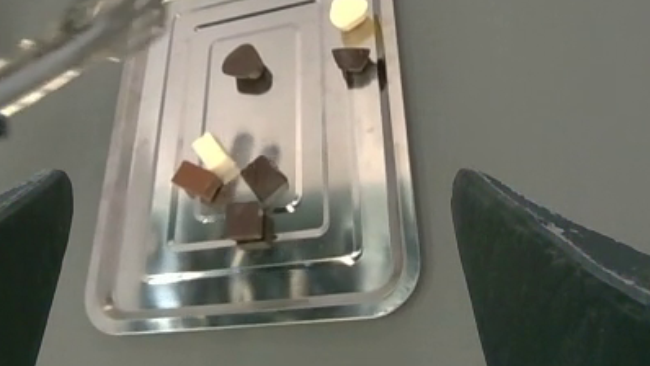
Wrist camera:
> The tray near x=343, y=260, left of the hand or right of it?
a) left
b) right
b) right
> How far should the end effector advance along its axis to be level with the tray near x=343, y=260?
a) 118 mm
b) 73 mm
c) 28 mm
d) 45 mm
a) 118 mm
